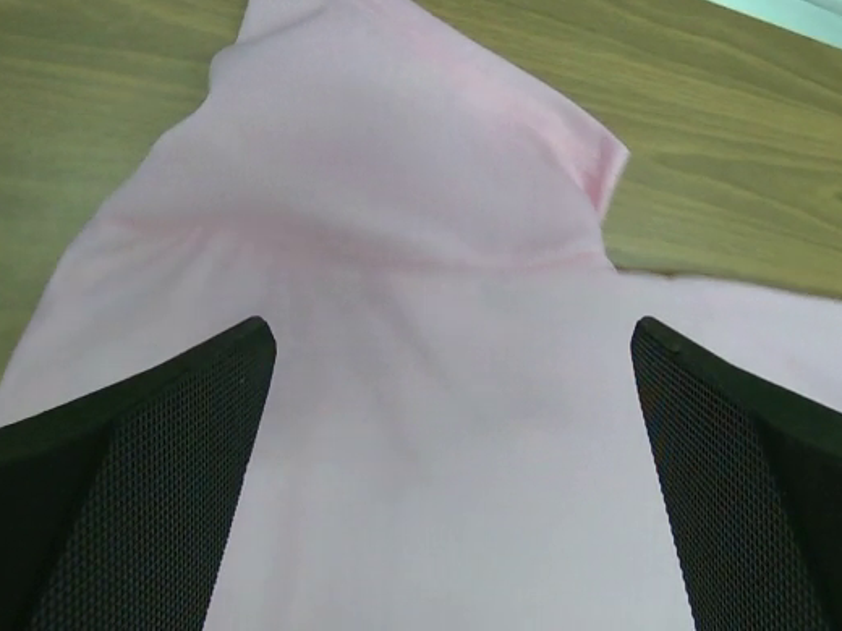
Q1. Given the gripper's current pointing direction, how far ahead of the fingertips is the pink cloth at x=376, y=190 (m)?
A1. approx. 0.085 m

